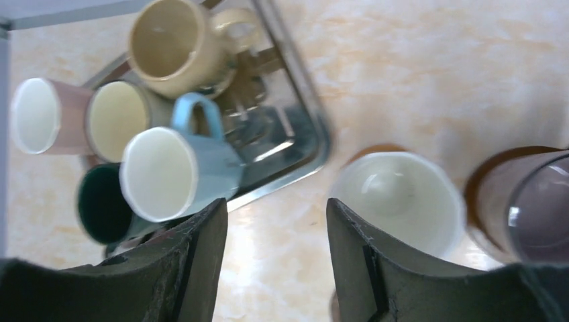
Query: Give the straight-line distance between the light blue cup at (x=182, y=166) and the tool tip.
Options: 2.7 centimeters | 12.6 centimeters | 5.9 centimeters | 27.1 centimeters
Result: 12.6 centimeters
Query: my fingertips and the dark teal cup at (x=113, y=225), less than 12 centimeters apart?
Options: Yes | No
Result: No
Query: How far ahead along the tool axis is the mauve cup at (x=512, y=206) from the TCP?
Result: 1.6 centimeters
